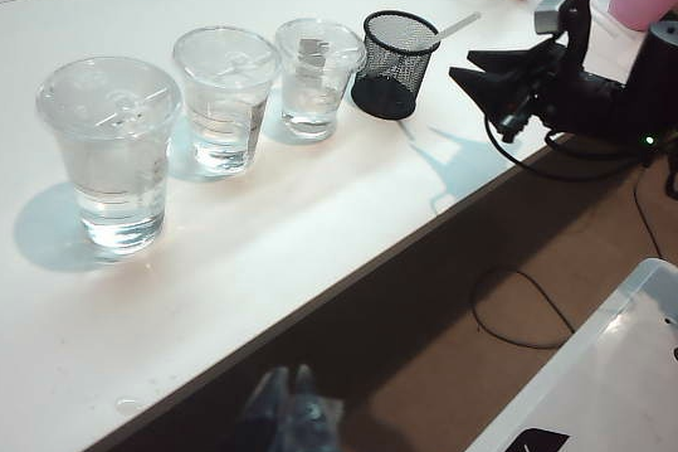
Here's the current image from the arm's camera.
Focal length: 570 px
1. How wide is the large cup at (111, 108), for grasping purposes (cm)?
7.9 centimetres
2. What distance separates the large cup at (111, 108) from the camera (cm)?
40.5 centimetres
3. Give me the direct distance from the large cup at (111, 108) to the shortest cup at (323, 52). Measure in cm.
23.5 centimetres
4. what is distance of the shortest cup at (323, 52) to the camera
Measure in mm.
576 millimetres
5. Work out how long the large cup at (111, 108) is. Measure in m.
0.152 metres
